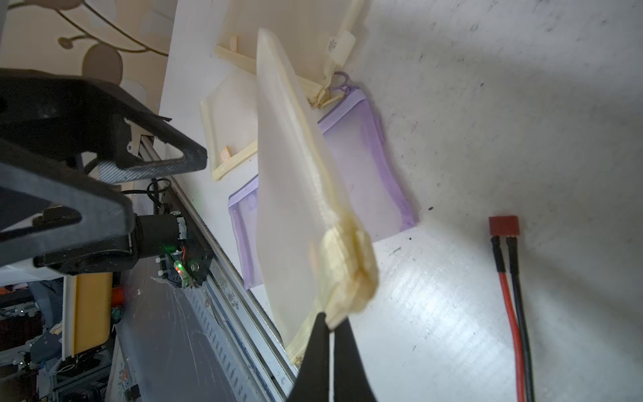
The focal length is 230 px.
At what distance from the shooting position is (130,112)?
160 millimetres

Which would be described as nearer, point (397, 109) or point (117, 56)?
point (397, 109)

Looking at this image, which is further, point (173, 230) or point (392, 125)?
point (173, 230)

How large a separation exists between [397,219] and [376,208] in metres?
0.018

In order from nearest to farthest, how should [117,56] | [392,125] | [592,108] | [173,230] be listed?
1. [592,108]
2. [392,125]
3. [173,230]
4. [117,56]

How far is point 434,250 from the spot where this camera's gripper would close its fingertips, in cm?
10.2

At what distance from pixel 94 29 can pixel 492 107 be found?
69.1 cm

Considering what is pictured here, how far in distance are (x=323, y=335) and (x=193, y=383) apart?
458 millimetres

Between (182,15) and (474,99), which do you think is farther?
(182,15)

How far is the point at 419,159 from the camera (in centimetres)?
16.6

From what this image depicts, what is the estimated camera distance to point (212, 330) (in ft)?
1.140

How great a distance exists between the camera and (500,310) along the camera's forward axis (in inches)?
5.47

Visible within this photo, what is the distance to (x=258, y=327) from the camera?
0.283m

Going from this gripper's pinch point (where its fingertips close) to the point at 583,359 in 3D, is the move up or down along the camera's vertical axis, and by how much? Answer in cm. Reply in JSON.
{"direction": "down", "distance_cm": 3.0}

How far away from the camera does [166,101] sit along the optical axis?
1.590 feet

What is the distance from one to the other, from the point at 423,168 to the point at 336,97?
0.326 feet

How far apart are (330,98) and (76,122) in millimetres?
193

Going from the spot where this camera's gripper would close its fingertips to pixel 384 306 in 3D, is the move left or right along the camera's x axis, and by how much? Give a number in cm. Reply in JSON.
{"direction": "right", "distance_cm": 4.6}

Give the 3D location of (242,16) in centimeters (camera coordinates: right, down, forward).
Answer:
(-11.1, -22.2, 29.6)

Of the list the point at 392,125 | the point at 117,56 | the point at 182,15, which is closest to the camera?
the point at 392,125

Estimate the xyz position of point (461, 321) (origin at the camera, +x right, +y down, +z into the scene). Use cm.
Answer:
(9.1, 7.8, 15.1)

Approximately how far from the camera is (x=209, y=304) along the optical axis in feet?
1.140

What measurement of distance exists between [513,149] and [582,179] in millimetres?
33

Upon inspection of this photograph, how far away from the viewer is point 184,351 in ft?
1.341

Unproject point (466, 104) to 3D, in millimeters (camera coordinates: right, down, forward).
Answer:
(92, -57, 148)

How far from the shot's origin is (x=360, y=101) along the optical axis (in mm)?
193

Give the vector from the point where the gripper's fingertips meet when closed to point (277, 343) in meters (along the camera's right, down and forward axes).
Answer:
(-0.058, 0.107, 0.166)
